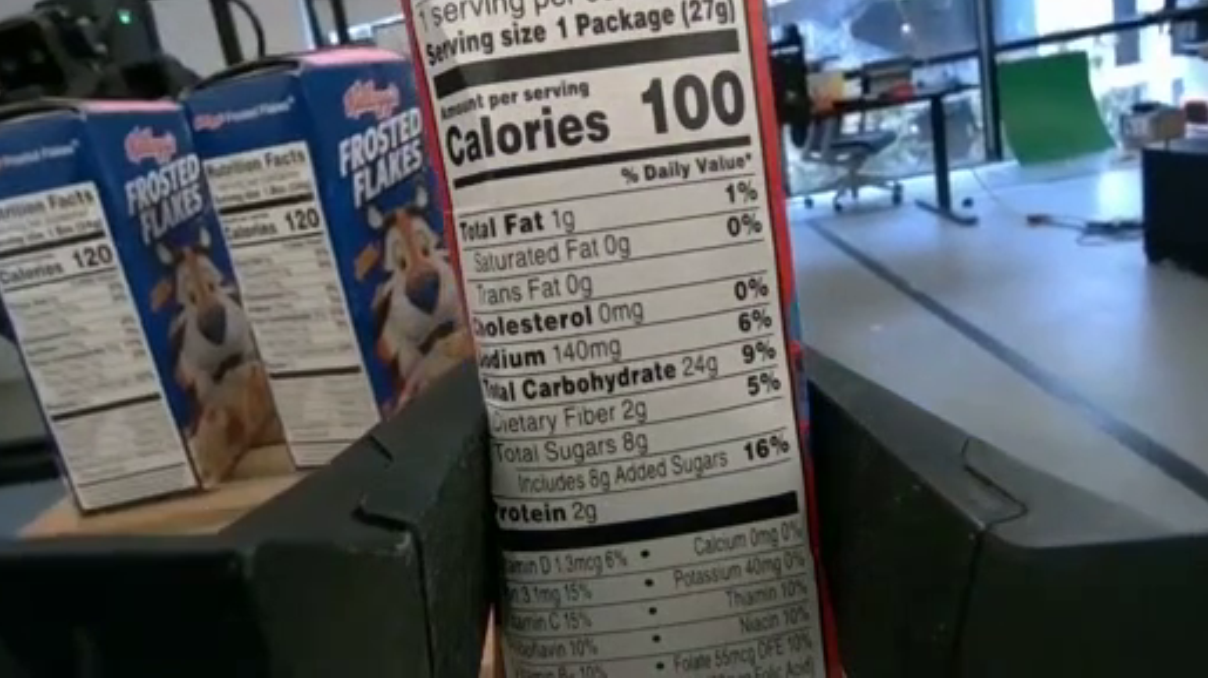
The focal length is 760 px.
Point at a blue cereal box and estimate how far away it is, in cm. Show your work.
Pixel: (80, 172)
Opposite edges: (55, 103), (185, 492)
Span in the image = √((185 − 55)² + (492 − 103)²) = 410 px
Physical span ≈ 12.3 cm
Depth = focal length × physical span ÷ span in the image = 760 × 12.3 ÷ 410 = 22.8 cm
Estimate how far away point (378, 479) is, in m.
0.066
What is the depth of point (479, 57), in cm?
7.6
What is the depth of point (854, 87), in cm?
452.7
